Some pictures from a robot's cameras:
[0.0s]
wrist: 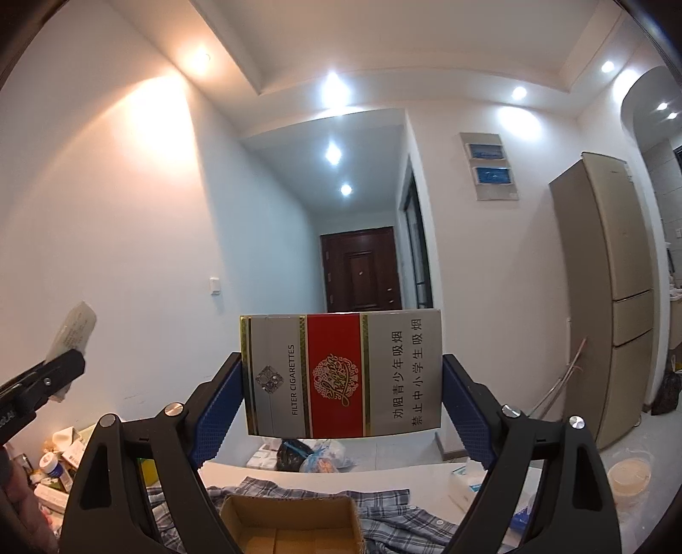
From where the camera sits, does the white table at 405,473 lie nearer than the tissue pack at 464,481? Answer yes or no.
no
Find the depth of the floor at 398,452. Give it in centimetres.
about 156.4 cm
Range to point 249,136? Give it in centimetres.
about 165.9 cm
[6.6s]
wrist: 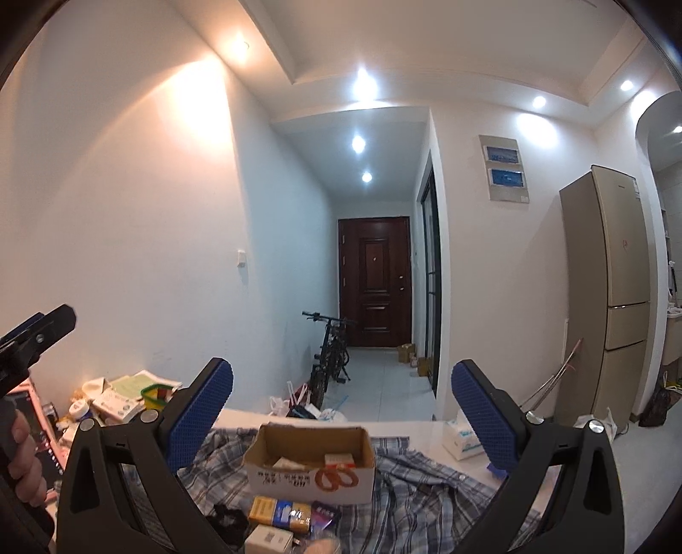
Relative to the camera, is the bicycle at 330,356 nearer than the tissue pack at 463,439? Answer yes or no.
no
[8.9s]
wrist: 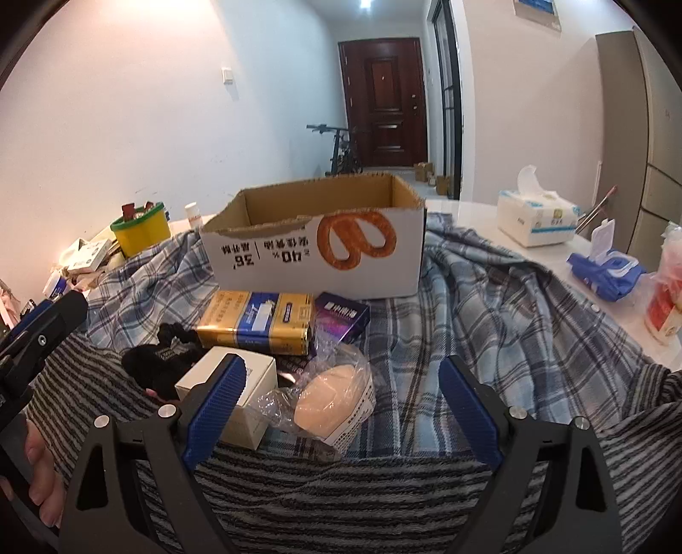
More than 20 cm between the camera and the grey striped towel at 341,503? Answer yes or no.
no
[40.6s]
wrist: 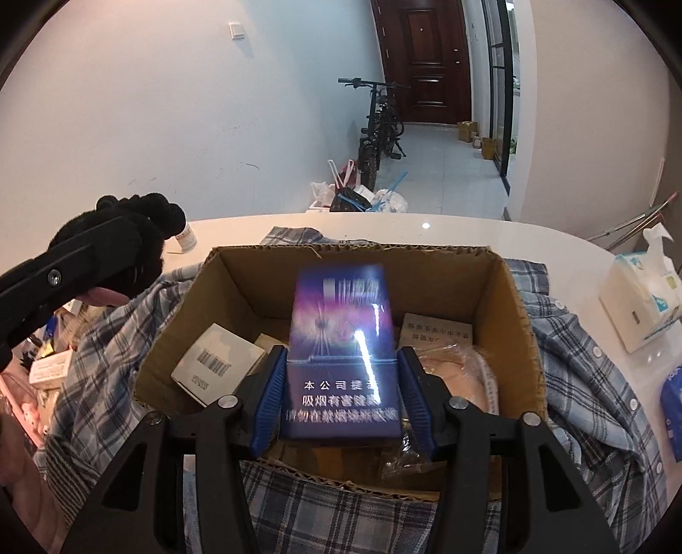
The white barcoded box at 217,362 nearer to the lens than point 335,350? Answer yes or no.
no
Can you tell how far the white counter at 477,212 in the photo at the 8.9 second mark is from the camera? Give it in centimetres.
about 43.3 cm
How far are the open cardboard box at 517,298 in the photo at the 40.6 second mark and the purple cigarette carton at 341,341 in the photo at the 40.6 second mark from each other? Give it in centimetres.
about 9.5 cm
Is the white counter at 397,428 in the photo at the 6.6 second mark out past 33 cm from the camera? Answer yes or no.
yes
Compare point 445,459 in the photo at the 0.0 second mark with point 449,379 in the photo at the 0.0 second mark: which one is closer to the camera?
point 449,379 in the photo at the 0.0 second mark
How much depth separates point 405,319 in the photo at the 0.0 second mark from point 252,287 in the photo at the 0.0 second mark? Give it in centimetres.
about 171.5 cm
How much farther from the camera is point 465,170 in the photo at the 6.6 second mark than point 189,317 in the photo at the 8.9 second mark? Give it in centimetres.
120.1 cm
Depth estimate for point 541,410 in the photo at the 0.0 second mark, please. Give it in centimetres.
about 113.8 cm
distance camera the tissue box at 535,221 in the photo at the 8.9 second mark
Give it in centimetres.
about 29.1 cm
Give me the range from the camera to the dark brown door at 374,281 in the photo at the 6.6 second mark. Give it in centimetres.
about 424.4 cm
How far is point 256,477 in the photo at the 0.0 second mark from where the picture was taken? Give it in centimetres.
about 47.2 cm
